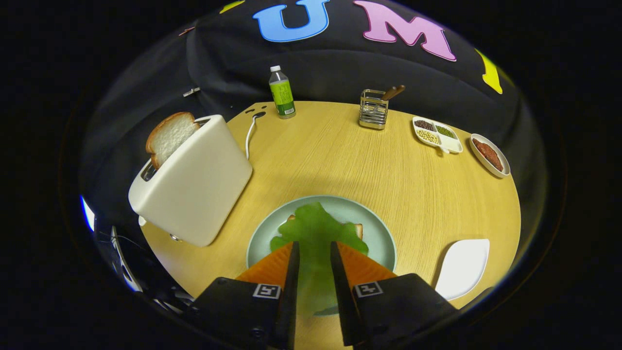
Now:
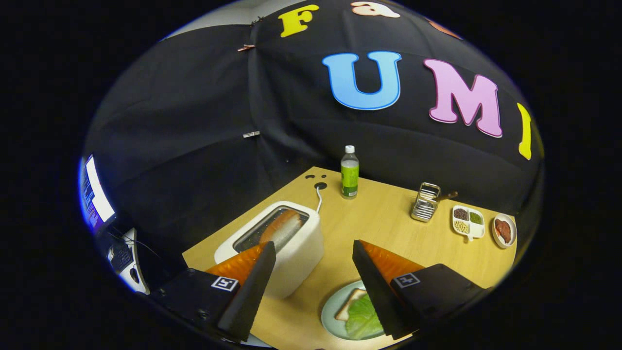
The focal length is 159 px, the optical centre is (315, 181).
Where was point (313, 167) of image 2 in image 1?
[254, 103]
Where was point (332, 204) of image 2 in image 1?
[268, 126]
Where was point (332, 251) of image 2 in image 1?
[265, 168]
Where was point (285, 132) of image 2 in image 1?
[223, 81]
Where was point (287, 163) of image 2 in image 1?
[231, 108]
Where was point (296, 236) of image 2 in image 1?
[194, 136]
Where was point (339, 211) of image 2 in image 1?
[276, 130]
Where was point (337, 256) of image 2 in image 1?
[270, 173]
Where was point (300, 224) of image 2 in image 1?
[201, 126]
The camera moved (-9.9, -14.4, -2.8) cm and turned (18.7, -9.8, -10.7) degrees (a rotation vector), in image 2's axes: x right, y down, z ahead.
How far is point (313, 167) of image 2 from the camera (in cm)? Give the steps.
In image 1: (254, 103)
Lens distortion: too large to triangulate
Depth ≈ 87.4 cm
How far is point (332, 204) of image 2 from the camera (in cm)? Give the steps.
In image 1: (268, 126)
Lens distortion: too large to triangulate
Depth ≈ 56.1 cm
